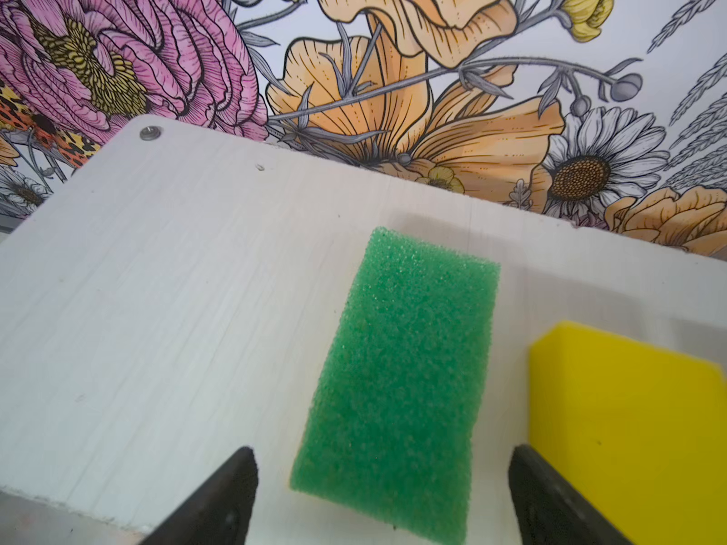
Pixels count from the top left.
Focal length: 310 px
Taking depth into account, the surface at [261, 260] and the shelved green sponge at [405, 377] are 0.10 metres apart.
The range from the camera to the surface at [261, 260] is 0.17 metres.
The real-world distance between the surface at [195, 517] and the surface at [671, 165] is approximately 0.41 metres.
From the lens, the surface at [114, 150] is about 0.21 metres away.
